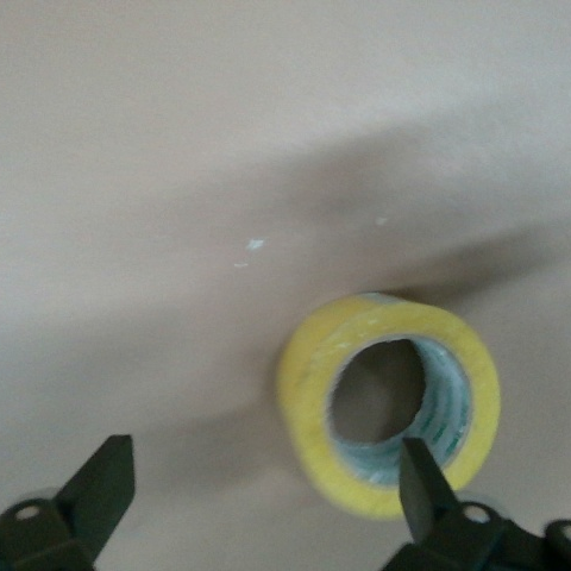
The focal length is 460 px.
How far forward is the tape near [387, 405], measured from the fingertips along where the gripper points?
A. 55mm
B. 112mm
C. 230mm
B.
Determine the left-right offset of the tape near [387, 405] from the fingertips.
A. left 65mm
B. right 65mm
B.
